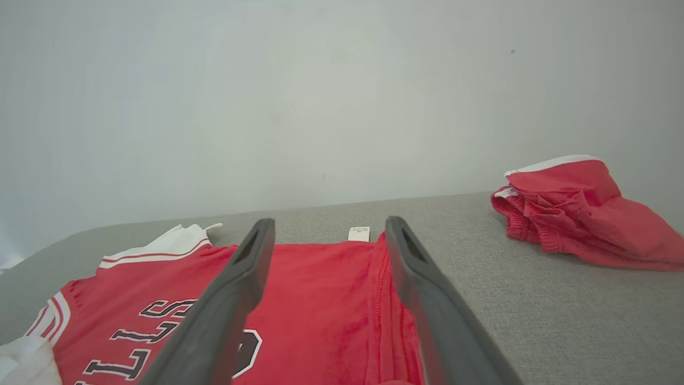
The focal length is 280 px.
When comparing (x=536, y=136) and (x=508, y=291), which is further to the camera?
(x=536, y=136)

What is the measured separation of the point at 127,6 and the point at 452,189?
2.537 ft

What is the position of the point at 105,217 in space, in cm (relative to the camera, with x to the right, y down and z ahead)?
(-67.2, 7.1, 77.6)

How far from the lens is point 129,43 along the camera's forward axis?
0.57 meters

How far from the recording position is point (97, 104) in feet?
2.09

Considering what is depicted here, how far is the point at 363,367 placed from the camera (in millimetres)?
206

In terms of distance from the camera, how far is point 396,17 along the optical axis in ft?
1.65

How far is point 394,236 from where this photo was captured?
3.83 inches

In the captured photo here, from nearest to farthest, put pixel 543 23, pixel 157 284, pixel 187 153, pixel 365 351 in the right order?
pixel 365 351 → pixel 157 284 → pixel 543 23 → pixel 187 153

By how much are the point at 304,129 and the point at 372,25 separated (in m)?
0.24

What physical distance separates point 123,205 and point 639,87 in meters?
1.19

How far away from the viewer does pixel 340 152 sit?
2.026 feet

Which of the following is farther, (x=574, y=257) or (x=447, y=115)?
(x=447, y=115)

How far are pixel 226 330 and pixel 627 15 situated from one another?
2.408 feet

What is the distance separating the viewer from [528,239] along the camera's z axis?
1.036 feet

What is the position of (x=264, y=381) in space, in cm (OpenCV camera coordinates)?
(-5.9, 14.4, 20.9)

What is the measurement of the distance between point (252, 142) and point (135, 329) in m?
0.44

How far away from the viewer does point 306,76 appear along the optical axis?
0.56 meters

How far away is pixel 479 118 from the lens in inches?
21.96

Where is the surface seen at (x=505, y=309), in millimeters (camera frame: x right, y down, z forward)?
(140, 101, 240)

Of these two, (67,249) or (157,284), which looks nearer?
(157,284)

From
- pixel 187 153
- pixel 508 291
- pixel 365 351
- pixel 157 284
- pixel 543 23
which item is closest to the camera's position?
pixel 365 351

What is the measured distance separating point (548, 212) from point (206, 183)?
677 millimetres
